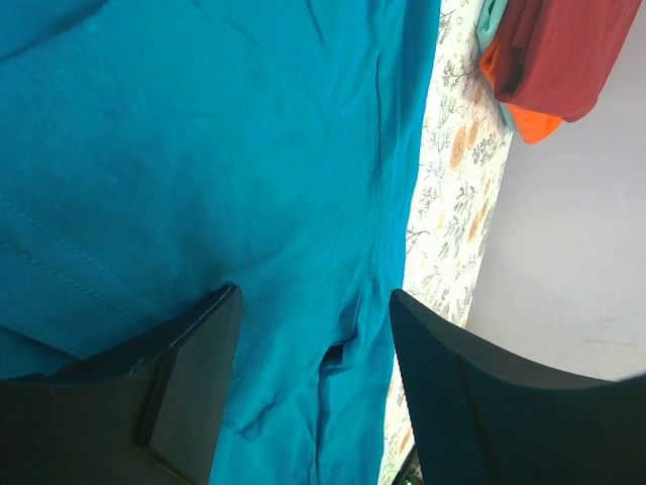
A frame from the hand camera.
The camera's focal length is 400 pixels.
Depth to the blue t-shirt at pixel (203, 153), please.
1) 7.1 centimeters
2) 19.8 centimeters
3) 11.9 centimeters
3) 11.9 centimeters

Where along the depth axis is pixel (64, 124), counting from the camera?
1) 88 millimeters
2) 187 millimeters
1) 88 millimeters

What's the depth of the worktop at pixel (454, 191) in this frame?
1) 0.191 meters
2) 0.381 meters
2) 0.381 meters

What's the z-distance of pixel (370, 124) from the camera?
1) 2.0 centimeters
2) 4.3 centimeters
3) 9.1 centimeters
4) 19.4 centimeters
4) 19.4 centimeters

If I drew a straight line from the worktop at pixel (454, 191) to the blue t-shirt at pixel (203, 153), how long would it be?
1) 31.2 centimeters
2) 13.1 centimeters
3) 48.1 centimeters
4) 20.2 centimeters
1) 31.2 centimeters

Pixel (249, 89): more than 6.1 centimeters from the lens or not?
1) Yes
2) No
1) Yes

